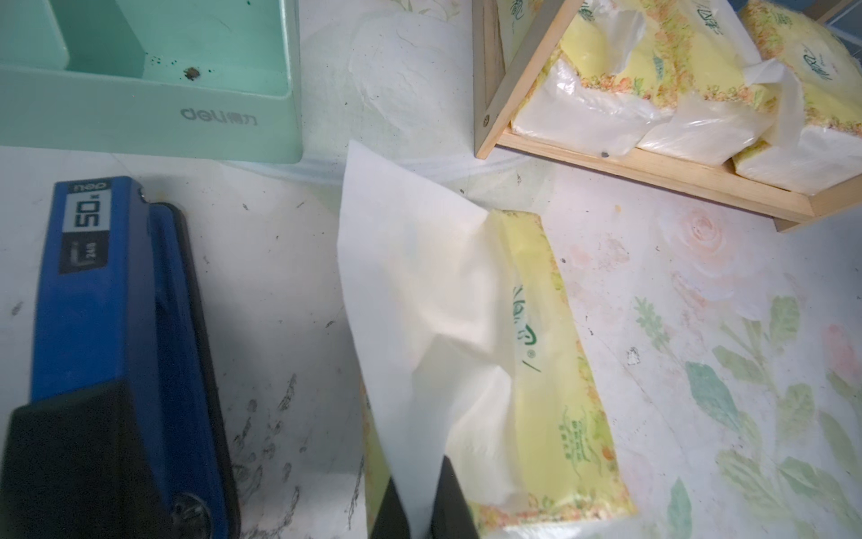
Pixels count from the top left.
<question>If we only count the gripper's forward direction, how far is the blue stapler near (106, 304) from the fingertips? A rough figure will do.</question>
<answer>2 centimeters.</answer>
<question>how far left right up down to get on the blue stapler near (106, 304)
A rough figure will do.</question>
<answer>10 centimeters to the left; 4 centimeters up.</answer>
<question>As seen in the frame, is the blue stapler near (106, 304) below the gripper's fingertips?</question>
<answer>No.</answer>
